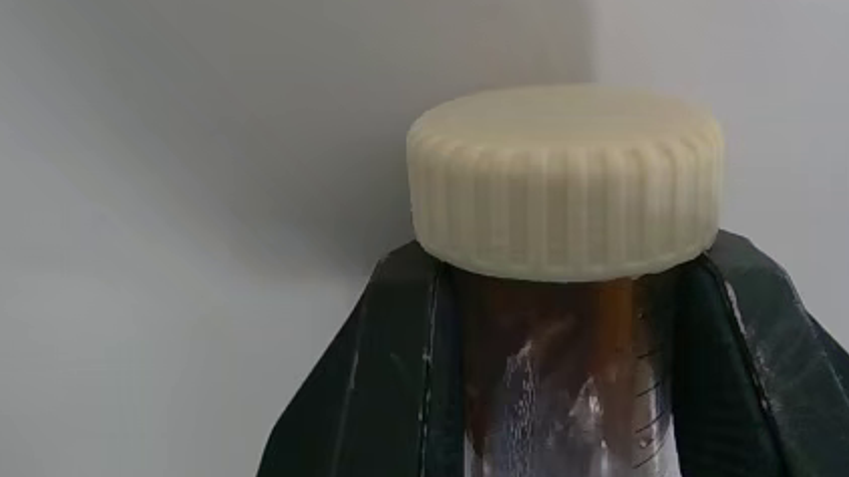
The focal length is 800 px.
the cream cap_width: 1.3 inches.
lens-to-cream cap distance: 2.8 inches.
